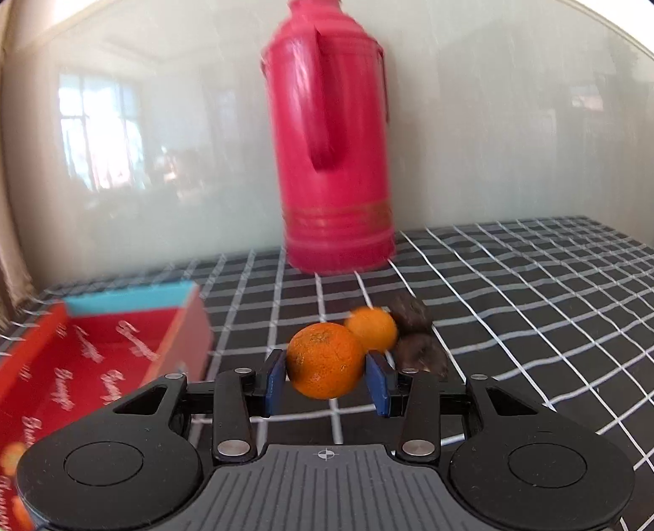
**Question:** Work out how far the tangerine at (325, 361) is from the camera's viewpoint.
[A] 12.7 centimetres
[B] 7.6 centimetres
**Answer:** A

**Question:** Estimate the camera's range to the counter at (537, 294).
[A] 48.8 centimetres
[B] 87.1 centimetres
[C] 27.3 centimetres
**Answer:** C

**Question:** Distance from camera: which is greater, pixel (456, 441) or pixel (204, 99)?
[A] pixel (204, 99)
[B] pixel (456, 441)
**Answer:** A

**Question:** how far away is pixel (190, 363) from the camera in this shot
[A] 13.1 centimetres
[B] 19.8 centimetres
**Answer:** B

